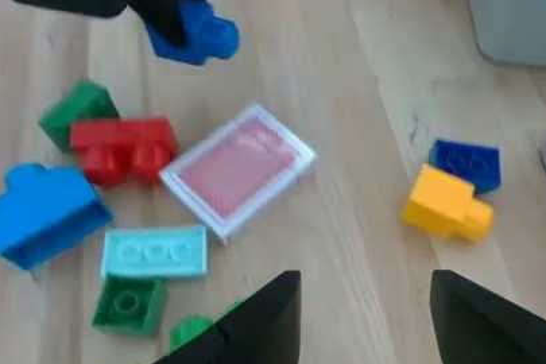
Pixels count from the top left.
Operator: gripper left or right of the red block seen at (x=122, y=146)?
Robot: Right.
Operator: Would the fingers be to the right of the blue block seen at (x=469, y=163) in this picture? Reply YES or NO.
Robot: NO.
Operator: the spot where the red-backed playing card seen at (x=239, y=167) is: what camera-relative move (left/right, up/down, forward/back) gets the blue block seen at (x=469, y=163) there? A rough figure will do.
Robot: Left: 164 millimetres; down: 4 millimetres; back: 8 millimetres.
